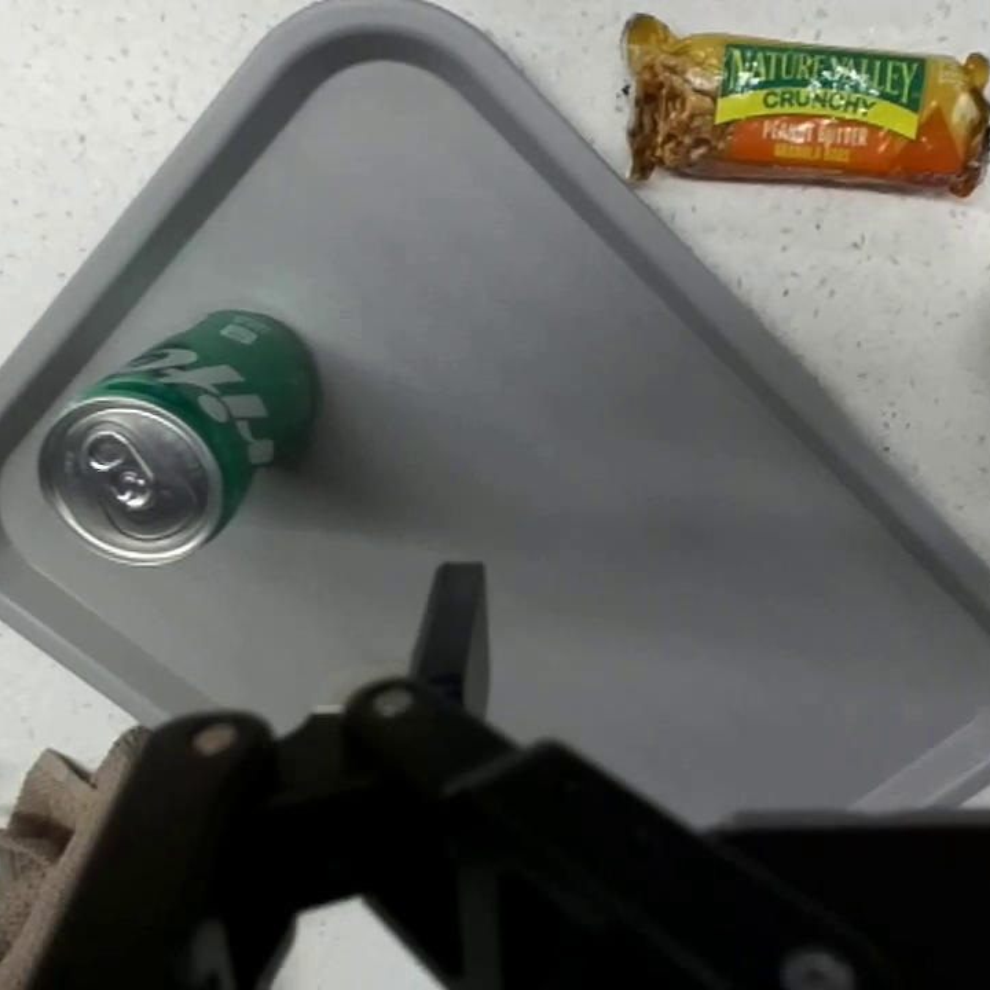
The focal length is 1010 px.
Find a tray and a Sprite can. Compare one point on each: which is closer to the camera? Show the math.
Tray: at (580, 435), depth ≈ 39.1 cm
Sprite can: at (195, 417), depth ≈ 28.5 cm
Depths: 28.5 < 39.1
Answer: Sprite can
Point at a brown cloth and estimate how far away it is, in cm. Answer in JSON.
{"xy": [43, 843], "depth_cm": 45.3}
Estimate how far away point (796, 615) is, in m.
0.419
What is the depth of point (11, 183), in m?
0.360
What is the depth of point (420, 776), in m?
0.103
